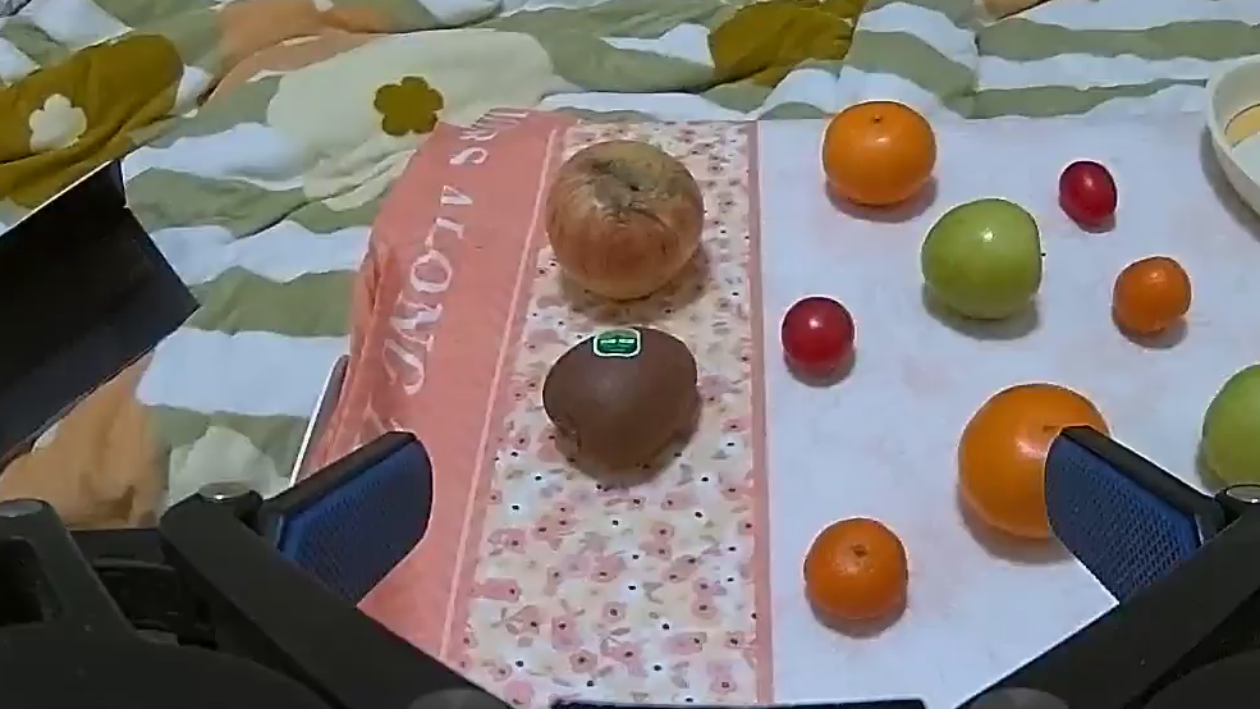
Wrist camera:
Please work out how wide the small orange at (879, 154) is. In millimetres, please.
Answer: 58
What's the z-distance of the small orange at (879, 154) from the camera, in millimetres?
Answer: 469
